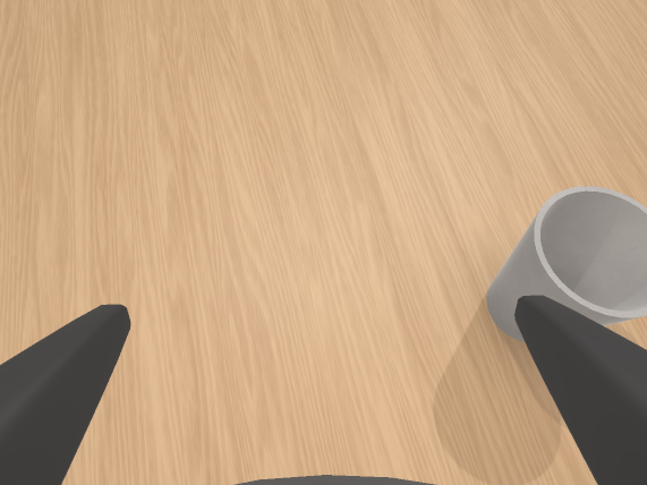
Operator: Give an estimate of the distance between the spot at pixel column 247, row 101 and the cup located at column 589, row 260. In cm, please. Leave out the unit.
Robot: 25.7
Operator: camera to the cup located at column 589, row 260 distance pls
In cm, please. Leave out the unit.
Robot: 25.8
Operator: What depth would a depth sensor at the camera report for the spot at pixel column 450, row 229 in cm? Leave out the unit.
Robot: 30.8
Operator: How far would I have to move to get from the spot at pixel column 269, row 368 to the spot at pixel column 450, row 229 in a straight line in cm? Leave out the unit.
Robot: 15.2
